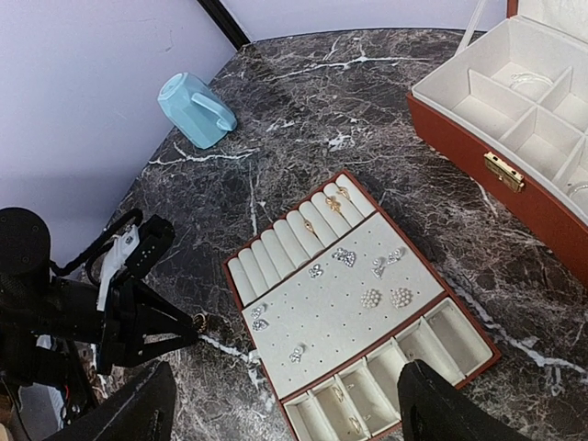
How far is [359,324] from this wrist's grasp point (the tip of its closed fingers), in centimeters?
13.7

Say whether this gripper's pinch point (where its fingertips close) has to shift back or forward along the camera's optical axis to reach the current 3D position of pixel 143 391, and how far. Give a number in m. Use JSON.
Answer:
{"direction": "back", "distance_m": 0.018}

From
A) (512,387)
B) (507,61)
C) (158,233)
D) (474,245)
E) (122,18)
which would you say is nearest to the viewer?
(512,387)

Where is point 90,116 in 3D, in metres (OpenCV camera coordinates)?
(-0.376, -0.202, 0.505)

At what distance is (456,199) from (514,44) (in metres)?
0.206

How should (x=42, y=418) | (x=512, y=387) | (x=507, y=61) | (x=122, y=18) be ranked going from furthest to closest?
(x=122, y=18), (x=42, y=418), (x=507, y=61), (x=512, y=387)

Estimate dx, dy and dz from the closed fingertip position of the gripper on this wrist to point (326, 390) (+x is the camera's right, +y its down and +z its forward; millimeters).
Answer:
(30, 75, 118)

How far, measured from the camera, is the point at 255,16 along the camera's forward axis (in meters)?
0.585

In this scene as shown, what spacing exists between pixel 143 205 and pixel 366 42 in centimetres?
45.3

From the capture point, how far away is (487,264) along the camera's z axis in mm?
209

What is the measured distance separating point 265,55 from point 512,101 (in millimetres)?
470

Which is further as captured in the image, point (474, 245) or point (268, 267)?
point (268, 267)

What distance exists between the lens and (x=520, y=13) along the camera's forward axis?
223 mm

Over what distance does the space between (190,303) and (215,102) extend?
27.6 cm

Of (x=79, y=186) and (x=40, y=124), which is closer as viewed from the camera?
(x=40, y=124)

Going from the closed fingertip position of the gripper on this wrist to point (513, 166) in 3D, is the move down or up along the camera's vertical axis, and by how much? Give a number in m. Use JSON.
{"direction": "up", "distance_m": 0.090}

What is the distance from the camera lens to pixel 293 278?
0.263m

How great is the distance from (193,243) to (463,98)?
36.1 cm

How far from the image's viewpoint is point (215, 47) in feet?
2.150

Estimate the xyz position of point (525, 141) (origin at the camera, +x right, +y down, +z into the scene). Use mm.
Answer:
(222, -74, 226)

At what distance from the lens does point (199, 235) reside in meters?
0.389

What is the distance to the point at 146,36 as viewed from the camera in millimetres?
534

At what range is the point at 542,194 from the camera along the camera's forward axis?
159 millimetres

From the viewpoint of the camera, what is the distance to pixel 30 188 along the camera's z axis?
17.90 inches

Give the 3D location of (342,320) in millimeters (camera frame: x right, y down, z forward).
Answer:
(42, 74, 225)

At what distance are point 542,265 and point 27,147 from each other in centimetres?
73.2

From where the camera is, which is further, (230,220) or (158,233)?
(230,220)
